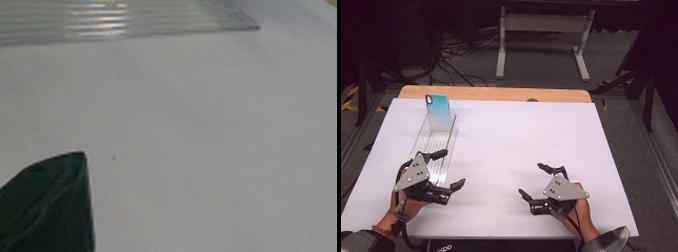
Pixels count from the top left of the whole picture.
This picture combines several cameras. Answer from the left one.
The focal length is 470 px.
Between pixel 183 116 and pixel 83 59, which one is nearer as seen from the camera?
pixel 183 116

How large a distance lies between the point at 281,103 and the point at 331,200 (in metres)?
0.094

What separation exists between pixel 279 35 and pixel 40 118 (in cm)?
23.7

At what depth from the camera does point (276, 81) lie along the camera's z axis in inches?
13.81

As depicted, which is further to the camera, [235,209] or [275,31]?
[275,31]

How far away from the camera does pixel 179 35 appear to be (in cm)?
37.8

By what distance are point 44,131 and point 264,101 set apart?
0.147 metres

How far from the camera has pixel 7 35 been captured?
0.326 meters

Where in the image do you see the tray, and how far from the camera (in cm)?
(83, 5), 38.1 cm

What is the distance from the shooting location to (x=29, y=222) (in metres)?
0.073

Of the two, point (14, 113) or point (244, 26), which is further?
point (244, 26)

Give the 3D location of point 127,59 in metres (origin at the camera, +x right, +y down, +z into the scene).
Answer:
(-0.027, -0.045, 0.334)

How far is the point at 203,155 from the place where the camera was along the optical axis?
0.875ft

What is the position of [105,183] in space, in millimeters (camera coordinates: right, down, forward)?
(-30, 28, 237)

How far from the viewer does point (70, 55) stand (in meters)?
0.325

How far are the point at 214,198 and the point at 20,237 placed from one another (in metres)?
0.178

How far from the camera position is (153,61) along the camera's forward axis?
13.33 inches

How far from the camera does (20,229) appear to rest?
0.233 feet
